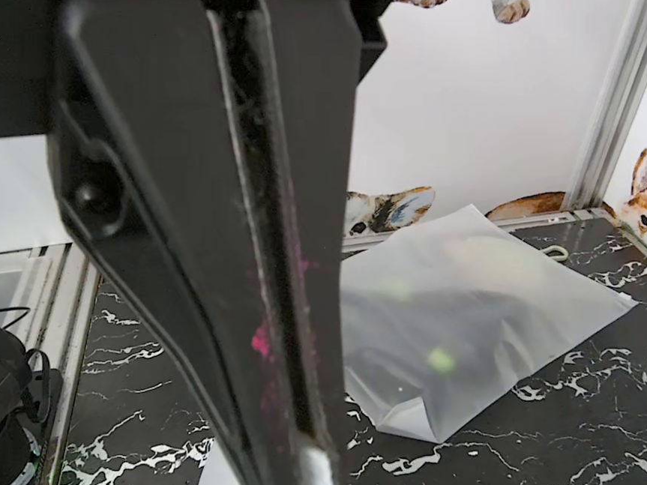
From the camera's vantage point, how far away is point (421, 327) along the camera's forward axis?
508 mm

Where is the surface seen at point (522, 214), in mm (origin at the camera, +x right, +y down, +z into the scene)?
(317, -42, 796)

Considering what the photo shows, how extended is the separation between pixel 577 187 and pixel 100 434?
72.7 centimetres

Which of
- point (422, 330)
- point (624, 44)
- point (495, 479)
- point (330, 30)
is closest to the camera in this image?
point (330, 30)

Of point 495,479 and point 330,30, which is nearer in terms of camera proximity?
point 330,30

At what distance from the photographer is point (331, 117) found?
0.287 ft

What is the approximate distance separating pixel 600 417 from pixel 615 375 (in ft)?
0.191

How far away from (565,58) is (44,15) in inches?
28.53

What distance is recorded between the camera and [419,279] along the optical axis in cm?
58.0

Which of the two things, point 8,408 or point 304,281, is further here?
point 8,408

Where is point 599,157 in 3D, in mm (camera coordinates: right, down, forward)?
(414, -118, 746)

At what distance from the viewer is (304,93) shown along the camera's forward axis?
85 mm

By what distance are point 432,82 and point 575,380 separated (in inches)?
14.69

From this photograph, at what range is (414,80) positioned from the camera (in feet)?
2.115

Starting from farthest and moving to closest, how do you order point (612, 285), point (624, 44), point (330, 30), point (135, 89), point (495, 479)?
point (624, 44) → point (612, 285) → point (495, 479) → point (330, 30) → point (135, 89)

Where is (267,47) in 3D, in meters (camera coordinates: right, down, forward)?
(-0.009, -0.029, 0.082)

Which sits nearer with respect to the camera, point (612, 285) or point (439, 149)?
point (612, 285)

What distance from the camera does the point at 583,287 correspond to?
56.4 cm

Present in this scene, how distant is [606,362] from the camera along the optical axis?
51.8 cm

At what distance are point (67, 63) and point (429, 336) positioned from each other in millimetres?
468

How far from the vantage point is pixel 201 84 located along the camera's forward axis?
72 mm

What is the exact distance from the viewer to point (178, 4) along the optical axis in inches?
2.81

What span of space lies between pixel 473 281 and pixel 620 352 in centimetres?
16.7
